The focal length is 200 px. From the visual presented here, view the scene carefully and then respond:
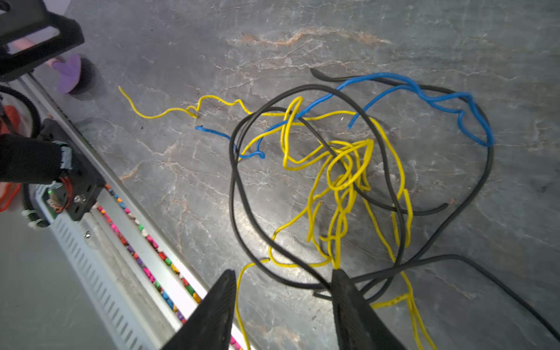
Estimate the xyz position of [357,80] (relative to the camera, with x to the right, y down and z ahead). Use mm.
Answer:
(71, -79, 190)

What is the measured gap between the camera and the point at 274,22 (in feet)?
0.77

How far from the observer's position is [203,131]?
0.24 metres

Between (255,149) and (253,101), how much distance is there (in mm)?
54

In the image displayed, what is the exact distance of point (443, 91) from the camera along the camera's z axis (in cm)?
17.0

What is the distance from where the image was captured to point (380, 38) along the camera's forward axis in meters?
0.19

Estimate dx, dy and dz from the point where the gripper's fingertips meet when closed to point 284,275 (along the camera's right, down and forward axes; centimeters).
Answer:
(0.3, 4.7, 9.6)

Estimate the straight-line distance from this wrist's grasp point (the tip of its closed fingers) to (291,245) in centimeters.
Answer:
10.0

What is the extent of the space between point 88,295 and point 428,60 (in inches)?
18.84

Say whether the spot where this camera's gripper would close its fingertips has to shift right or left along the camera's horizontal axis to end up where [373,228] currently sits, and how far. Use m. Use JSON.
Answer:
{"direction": "right", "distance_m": 0.080}

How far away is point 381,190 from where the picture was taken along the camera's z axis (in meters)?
0.17

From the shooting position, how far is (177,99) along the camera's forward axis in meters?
0.27

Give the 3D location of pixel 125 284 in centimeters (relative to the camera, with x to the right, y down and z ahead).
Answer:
(-20.1, 13.9, 25.0)

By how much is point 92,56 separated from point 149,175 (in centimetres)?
26.3

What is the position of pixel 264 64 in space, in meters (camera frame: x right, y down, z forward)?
(-0.022, -0.114, 0.231)

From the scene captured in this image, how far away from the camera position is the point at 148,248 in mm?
251

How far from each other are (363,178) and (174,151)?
0.23 meters

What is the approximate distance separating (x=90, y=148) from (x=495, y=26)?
0.51 metres

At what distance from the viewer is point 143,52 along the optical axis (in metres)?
0.30

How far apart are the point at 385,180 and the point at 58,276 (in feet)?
1.51

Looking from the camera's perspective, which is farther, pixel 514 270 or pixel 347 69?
pixel 347 69

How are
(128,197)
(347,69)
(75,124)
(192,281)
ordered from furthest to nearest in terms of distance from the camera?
(75,124) > (128,197) > (192,281) > (347,69)

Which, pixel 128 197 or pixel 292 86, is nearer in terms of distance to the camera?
pixel 292 86

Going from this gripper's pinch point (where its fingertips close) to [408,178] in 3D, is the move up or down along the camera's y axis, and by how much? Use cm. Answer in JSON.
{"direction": "up", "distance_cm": 4.2}

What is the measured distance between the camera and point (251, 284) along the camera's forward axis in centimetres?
20.0

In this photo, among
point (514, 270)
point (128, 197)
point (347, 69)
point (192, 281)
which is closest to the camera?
point (514, 270)

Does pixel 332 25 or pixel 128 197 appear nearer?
pixel 332 25
